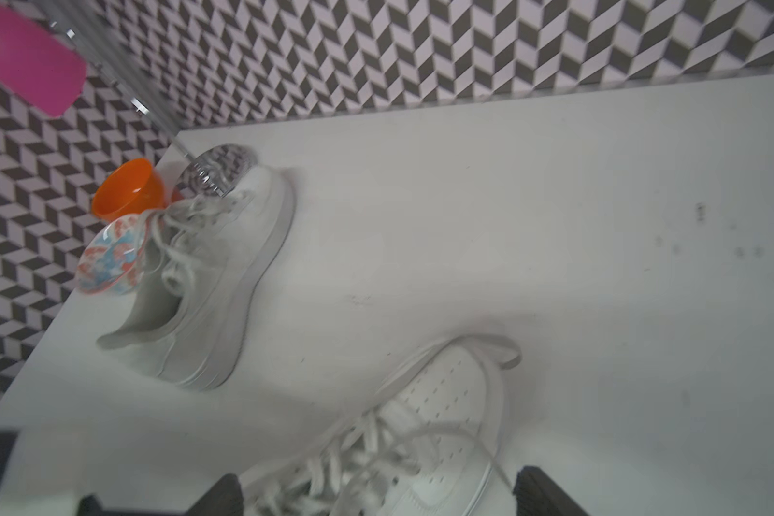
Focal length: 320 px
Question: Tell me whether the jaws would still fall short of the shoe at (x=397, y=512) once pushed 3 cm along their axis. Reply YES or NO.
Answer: YES

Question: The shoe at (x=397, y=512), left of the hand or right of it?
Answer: right

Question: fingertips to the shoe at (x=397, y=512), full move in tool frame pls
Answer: right by 2.3 cm, down by 11.8 cm and forward by 6.9 cm

